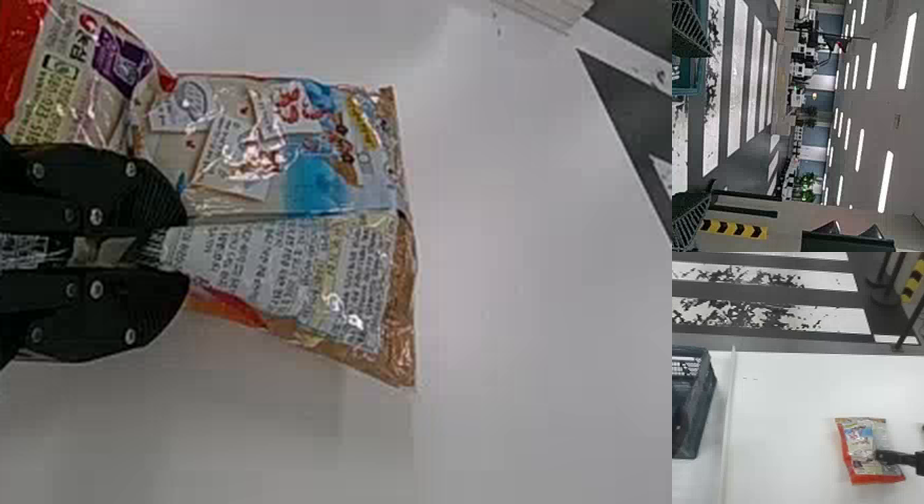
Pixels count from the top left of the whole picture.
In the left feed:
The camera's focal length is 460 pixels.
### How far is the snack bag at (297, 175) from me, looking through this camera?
8.3 in from the camera.

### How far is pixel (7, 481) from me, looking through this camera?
5.9 in from the camera.

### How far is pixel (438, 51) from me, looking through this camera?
17.1 in from the camera.

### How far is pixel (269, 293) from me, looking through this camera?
7.2 in from the camera.

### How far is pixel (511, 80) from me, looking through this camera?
18.4 in from the camera.

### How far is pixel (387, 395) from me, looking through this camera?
8.9 in from the camera.

